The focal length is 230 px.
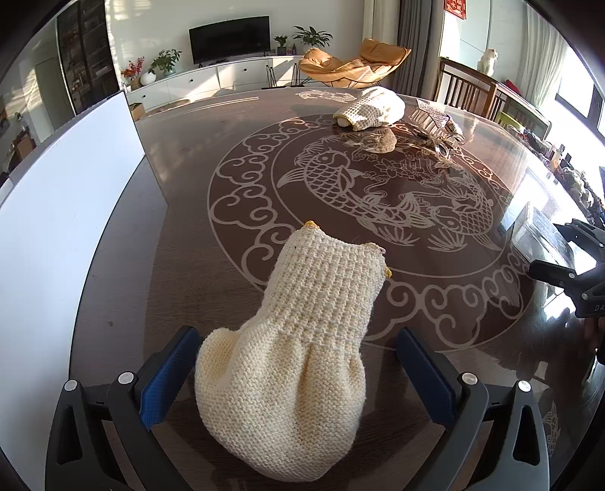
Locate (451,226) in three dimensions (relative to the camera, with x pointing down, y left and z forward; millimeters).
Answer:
(-27, -124, 154)

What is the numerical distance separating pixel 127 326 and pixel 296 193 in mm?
151

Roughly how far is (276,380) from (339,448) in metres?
0.03

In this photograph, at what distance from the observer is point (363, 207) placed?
0.16 meters

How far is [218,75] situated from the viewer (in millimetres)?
1787

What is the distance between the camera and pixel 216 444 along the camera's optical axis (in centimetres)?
7.8

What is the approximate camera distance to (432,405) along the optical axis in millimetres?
62

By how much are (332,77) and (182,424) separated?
1892 millimetres

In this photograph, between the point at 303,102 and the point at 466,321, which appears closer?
the point at 466,321

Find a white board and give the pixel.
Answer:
(57, 212)

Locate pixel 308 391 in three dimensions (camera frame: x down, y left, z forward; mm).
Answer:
(41, -4, 64)

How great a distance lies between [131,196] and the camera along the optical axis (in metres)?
0.18

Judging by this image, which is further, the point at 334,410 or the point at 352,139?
the point at 352,139

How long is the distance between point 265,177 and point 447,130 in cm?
21.1

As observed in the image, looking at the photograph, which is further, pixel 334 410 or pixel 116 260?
pixel 116 260

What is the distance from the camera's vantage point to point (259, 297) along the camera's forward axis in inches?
4.84

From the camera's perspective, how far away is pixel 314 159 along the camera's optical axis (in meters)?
0.20

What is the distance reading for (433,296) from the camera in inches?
4.74
